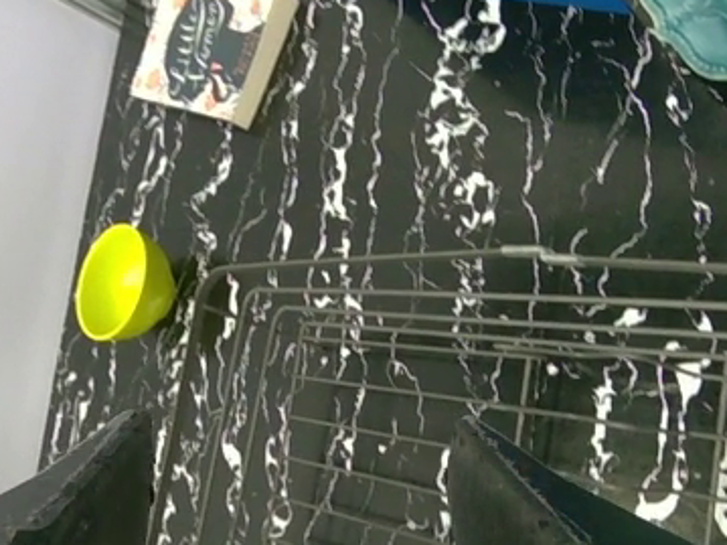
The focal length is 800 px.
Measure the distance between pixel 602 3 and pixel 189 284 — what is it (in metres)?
0.43

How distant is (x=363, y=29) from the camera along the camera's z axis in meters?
0.68

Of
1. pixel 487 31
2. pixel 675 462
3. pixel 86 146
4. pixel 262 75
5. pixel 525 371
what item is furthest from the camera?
pixel 86 146

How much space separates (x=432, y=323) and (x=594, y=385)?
0.12 metres

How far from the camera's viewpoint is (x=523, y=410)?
0.49 metres

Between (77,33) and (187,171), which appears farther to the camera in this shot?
(77,33)

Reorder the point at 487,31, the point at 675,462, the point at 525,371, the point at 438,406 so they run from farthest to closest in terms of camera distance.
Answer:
1. the point at 487,31
2. the point at 438,406
3. the point at 525,371
4. the point at 675,462

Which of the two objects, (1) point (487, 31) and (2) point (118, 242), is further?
(2) point (118, 242)

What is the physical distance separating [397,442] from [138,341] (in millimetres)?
340

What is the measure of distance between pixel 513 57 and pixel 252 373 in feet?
1.04

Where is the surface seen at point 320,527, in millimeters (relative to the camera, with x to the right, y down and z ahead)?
(-31, 187, 571)

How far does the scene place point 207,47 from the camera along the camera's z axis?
2.561 feet

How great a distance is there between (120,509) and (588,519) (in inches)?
2.77

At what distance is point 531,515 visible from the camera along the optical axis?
0.310ft

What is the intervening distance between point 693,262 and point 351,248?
25.8 centimetres

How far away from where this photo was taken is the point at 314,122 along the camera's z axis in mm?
691

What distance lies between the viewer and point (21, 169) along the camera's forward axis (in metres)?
0.87

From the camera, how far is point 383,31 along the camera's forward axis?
2.181ft

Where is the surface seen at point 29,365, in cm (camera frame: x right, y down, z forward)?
(-37.6, 10.4, 86.2)

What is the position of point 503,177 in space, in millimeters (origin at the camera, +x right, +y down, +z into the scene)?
(94, -64, 552)

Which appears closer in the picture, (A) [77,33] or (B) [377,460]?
(B) [377,460]

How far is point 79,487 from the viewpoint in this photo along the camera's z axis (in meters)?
0.10

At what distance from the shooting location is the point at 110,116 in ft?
3.03
